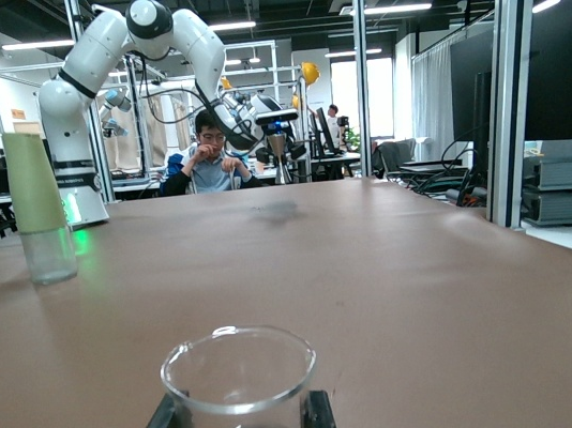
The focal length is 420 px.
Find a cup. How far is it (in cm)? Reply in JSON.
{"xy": [235, 382], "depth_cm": 16.7}
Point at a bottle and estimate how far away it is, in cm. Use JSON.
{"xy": [38, 205], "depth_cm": 63.3}
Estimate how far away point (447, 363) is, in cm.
33.2
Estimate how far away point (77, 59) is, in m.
1.08
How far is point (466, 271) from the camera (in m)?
0.53
